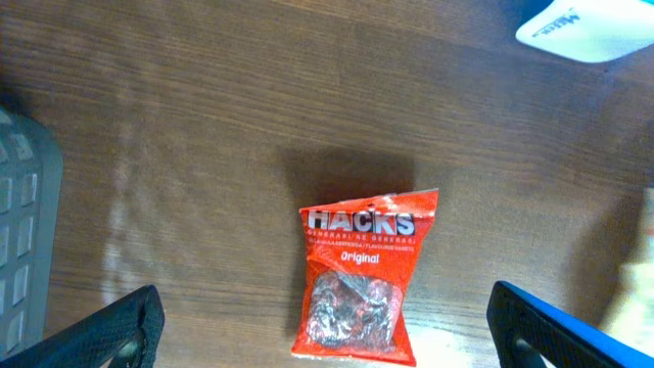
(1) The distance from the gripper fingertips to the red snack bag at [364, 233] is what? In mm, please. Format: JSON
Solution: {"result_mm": 180}
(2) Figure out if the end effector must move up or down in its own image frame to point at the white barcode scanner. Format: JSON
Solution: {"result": "up"}
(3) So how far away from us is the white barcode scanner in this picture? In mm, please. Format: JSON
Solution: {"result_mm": 248}
